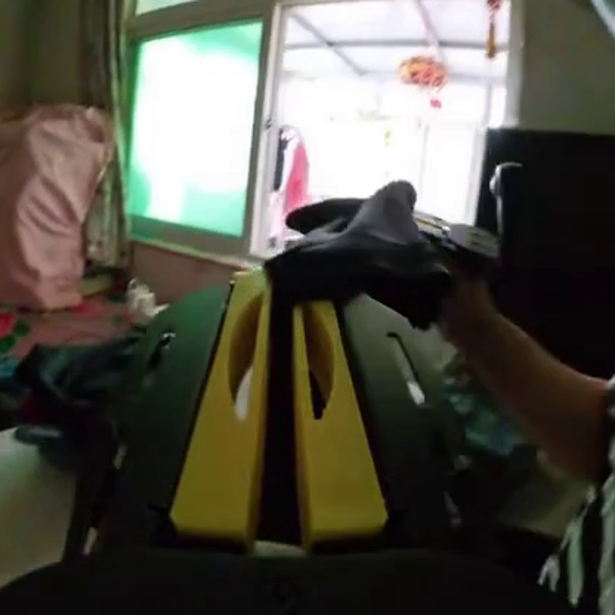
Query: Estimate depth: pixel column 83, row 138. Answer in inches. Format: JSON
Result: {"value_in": 66.4}
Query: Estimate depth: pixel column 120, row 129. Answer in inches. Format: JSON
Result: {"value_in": 73.0}
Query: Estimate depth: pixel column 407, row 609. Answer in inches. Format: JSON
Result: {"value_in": 1.9}
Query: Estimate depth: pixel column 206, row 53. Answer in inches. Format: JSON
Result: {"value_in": 67.7}
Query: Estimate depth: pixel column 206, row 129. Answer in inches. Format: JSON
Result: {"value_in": 71.6}
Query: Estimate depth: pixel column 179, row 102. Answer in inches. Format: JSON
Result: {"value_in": 72.3}
